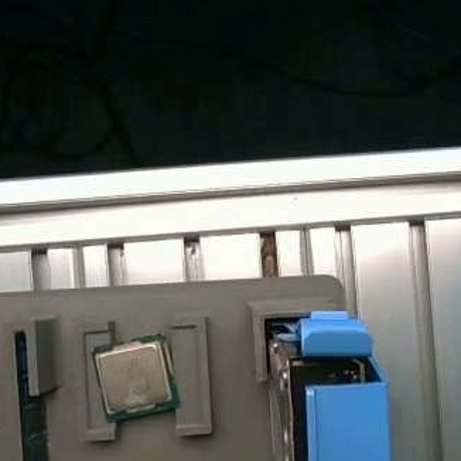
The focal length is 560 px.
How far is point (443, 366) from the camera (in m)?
0.299
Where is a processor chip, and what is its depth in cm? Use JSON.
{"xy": [133, 369], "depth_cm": 27.3}
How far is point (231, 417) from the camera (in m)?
0.285
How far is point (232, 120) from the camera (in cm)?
113.9
